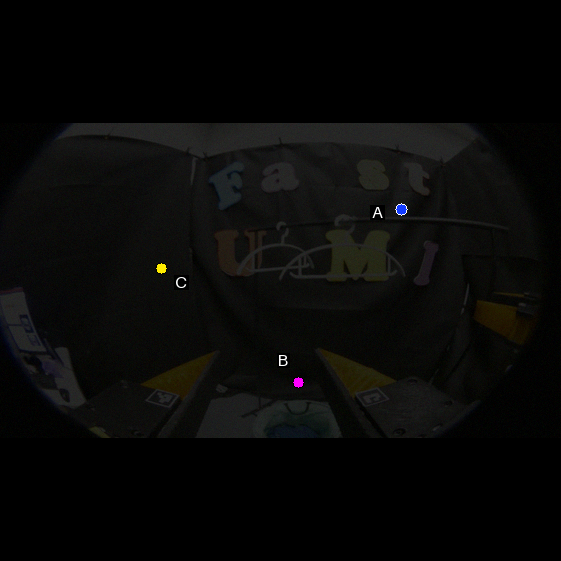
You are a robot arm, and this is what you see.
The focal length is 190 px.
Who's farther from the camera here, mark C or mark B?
mark B
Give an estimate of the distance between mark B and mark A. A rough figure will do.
around 134 cm
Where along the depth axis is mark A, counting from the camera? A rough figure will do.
around 72 cm
